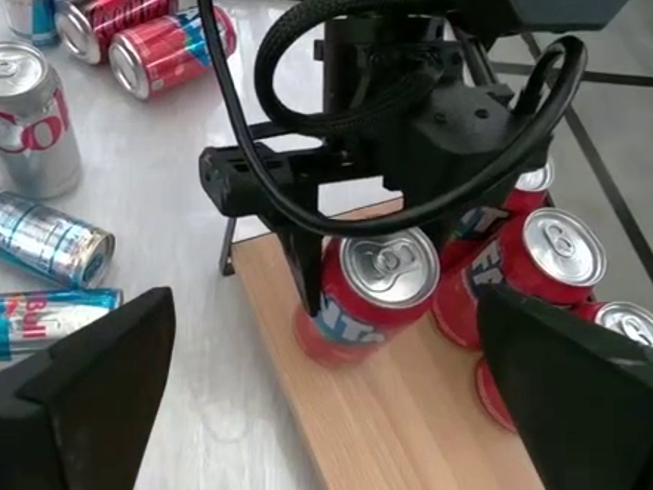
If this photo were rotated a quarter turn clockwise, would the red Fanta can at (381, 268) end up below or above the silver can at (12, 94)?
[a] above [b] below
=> b
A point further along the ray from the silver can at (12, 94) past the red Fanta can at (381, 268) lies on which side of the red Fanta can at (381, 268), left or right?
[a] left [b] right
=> b
